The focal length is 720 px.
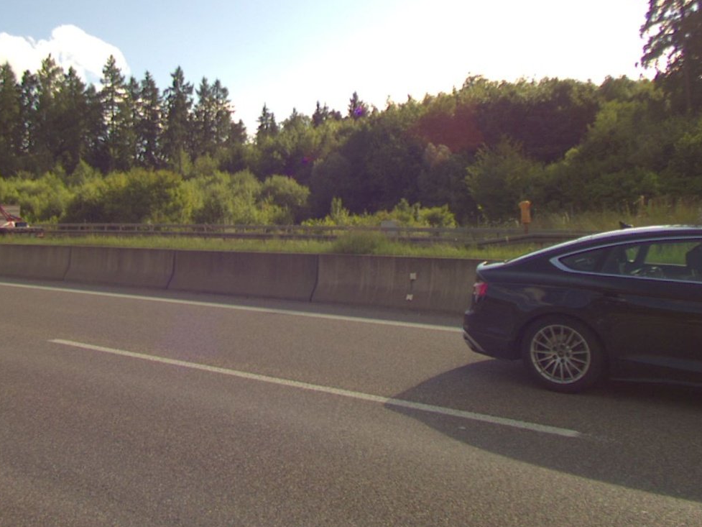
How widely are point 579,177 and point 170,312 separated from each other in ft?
118

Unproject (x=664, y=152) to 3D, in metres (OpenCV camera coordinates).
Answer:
(17.28, -6.14, 43.15)

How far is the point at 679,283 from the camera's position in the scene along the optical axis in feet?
19.3

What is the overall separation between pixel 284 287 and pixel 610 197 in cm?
3110

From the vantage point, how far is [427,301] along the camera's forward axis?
6910 millimetres

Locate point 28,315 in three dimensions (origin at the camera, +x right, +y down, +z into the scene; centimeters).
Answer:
(-493, 81, 1044)

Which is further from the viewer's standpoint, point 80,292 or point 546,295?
point 80,292

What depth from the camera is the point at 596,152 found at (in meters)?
44.8

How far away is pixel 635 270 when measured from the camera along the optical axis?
7.22m

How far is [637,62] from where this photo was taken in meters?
82.5

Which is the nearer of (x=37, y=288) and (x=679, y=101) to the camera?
(x=37, y=288)

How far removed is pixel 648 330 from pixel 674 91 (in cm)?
8696

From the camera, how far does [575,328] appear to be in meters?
6.08

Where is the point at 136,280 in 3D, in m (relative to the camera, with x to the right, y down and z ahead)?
(-4.48, 0.35, 14.55)

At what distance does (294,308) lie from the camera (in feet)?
38.3

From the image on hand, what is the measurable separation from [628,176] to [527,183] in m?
6.41

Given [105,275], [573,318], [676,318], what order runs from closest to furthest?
[676,318] < [573,318] < [105,275]

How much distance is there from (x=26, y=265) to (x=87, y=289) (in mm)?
3417

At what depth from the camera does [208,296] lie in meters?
13.3

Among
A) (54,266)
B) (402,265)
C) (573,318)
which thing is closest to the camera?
(573,318)

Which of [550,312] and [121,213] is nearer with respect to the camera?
[550,312]

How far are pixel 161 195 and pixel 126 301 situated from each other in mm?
37572

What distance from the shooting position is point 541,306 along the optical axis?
247 inches
